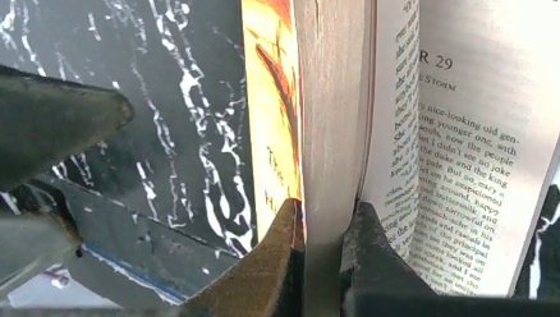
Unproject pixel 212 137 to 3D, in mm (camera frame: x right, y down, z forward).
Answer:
(-34, -11, 295)

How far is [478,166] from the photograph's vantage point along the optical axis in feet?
0.609

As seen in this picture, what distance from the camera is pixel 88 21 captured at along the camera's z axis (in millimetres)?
331

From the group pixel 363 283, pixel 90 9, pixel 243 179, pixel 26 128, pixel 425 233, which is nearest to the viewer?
pixel 363 283

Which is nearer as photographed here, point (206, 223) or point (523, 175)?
point (523, 175)

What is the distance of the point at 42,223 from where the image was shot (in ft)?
0.549

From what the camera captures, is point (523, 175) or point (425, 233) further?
point (425, 233)

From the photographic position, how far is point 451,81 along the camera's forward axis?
179mm

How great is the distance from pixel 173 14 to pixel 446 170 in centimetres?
15.3

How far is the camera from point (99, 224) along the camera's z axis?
465mm

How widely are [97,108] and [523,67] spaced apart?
16.5 centimetres

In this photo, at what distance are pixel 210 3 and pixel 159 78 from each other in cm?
7.1

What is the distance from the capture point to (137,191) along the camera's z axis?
0.387m

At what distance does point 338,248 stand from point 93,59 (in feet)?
0.926

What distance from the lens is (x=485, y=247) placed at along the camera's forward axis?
199 millimetres

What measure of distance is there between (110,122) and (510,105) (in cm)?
15.9

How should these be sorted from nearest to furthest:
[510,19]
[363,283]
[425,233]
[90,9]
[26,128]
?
[363,283] → [510,19] → [425,233] → [26,128] → [90,9]

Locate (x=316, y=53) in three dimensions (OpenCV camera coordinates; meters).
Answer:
(0.007, -0.019, 0.098)

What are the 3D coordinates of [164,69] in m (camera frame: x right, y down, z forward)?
(-0.059, -0.046, 0.298)

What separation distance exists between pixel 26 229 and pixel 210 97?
0.427 ft

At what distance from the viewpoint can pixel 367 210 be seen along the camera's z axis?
0.131 metres

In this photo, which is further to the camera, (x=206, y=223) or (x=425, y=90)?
(x=206, y=223)

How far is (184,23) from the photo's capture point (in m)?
0.269
